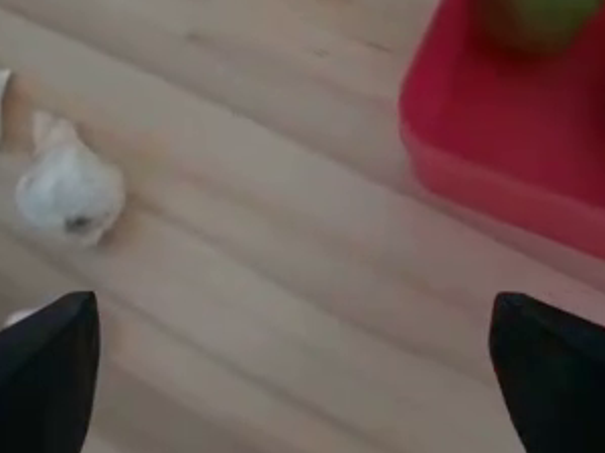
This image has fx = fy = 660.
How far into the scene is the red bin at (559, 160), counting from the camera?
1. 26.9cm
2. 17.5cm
1
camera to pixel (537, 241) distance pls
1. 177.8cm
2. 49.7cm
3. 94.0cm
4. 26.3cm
4
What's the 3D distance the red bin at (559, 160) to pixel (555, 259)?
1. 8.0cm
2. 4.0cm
2
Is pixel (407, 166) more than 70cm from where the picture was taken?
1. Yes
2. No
2
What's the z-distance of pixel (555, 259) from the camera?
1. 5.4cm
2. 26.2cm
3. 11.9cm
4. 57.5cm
2
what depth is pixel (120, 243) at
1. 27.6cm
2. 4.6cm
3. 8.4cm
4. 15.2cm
1
